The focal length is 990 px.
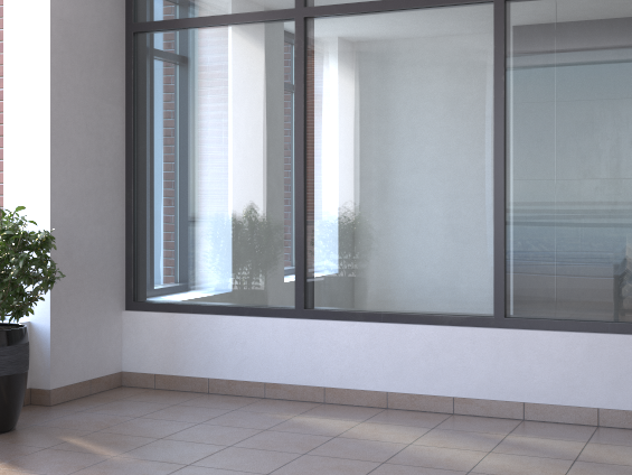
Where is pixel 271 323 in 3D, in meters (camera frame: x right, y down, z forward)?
(-0.28, 0.53, 6.15)

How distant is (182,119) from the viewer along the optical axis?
644 centimetres

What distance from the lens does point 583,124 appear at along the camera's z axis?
17.9ft

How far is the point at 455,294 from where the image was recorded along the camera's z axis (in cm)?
575

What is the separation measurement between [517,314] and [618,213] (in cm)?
79

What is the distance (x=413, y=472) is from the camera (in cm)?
444

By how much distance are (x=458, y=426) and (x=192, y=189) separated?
7.53ft

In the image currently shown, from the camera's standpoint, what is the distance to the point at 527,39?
18.2 ft

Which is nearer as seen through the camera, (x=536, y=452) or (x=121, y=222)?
(x=536, y=452)

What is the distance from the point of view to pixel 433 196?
5.79 metres

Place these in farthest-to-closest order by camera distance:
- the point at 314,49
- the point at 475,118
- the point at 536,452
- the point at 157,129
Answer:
the point at 157,129
the point at 314,49
the point at 475,118
the point at 536,452

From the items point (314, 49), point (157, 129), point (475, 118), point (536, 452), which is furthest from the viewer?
point (157, 129)

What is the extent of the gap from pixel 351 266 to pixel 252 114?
1.16m

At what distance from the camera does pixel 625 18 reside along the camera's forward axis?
5341mm

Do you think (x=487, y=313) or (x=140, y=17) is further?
(x=140, y=17)

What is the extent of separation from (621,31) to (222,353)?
3049 millimetres

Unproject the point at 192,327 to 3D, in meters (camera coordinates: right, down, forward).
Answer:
(-0.79, 0.58, 6.37)

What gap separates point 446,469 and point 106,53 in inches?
138

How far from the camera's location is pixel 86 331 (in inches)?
245

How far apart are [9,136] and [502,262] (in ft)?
9.94

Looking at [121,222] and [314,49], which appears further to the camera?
[121,222]

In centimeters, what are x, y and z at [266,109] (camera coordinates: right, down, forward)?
(-31, -80, 620)

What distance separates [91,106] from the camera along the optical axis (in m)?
6.23
